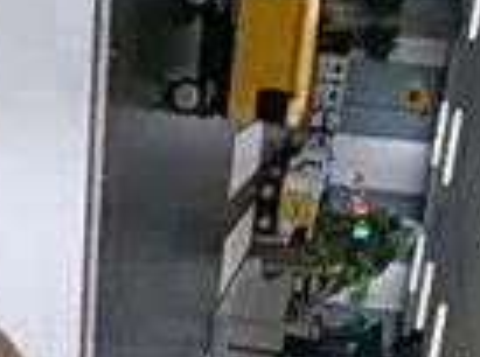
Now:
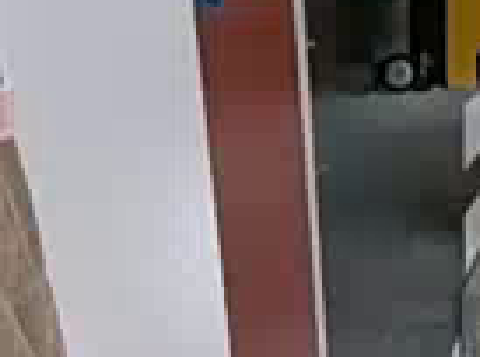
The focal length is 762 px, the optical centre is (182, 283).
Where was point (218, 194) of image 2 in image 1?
hidden
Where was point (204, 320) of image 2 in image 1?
[62, 293]
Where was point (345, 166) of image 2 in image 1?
[128, 176]
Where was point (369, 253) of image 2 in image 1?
[141, 263]
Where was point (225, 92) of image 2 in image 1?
hidden
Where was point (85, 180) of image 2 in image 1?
out of view
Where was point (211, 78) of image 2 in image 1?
hidden
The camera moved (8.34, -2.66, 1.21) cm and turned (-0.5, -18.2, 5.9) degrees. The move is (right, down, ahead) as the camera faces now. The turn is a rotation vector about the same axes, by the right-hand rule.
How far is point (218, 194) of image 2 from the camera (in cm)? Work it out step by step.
In image 1: hidden, so can't triangulate
Depth by eye ≈ 241.3 cm
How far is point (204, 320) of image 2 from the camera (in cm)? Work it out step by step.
In image 1: (62, 293)
Lens distortion: small
Corrected for the turn = (62, 293) rotated by (0.5, 18.2, -5.9) degrees = (307, 286)
Disparity in x = 307 − 204 = 103 px
Pixels from centre = 307 − 182 = 125 px
Depth = (focal length × move right − pixels from centre × move ahead) ÷ disparity = (762 × 8.34 − 125 × 1.21) ÷ 103 = (6355.08 − 151.25) ÷ 103 = 6203.83 ÷ 103 = 60.2 cm
